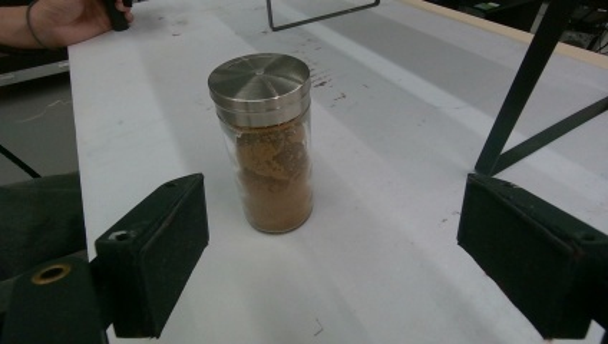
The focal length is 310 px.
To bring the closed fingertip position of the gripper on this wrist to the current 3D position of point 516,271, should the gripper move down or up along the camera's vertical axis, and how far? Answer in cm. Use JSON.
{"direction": "down", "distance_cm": 1.8}

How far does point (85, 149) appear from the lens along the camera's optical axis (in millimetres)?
279

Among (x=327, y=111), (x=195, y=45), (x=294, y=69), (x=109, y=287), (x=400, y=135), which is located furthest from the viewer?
(x=195, y=45)

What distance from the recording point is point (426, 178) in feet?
0.758

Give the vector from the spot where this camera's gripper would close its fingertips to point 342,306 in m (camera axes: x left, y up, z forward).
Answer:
(-0.012, -0.066, 0.055)

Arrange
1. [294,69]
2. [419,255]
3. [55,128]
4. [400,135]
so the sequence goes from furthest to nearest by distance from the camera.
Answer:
[55,128]
[400,135]
[419,255]
[294,69]

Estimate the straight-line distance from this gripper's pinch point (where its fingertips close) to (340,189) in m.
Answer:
0.117

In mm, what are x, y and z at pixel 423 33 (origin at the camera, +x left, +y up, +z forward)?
(-165, 189, 426)

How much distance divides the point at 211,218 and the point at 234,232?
0.072ft

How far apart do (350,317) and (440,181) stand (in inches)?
4.80

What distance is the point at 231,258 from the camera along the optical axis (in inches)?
7.52

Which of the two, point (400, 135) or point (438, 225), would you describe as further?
point (400, 135)

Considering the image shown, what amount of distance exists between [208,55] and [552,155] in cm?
38.9

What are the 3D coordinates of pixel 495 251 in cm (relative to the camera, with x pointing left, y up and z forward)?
(-5.2, -2.2, 8.4)

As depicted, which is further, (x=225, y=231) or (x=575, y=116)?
(x=575, y=116)

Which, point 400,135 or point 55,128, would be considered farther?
point 55,128

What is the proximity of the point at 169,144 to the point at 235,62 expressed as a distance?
0.147 meters

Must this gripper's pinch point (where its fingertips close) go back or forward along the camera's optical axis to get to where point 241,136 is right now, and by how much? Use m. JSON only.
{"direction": "forward", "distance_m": 0.036}

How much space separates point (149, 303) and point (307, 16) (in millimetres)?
513

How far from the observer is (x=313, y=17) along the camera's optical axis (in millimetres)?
491

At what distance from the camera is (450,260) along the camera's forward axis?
183mm

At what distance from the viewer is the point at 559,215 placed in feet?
0.235

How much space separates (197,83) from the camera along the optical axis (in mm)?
355

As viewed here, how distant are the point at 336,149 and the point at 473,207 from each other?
0.563ft

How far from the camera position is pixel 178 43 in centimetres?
44.3

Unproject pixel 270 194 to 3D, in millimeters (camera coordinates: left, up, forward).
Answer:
(18, -13, 174)

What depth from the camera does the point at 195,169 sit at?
0.824 feet
